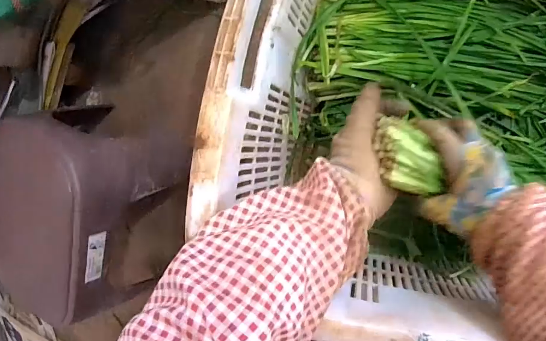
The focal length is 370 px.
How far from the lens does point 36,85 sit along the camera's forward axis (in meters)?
0.644

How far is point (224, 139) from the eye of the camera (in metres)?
0.293

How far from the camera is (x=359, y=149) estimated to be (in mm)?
315

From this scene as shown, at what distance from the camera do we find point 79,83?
2.601 feet

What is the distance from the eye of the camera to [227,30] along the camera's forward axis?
281mm

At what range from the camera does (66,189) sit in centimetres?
41.4

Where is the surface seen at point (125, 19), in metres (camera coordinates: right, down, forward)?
(-0.339, -0.328, 0.719)

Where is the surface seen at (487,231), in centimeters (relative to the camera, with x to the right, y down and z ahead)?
(18.0, 5.0, 27.2)

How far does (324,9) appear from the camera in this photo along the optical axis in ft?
1.432

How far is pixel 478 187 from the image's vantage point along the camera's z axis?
0.948 feet

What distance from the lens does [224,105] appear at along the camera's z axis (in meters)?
0.286
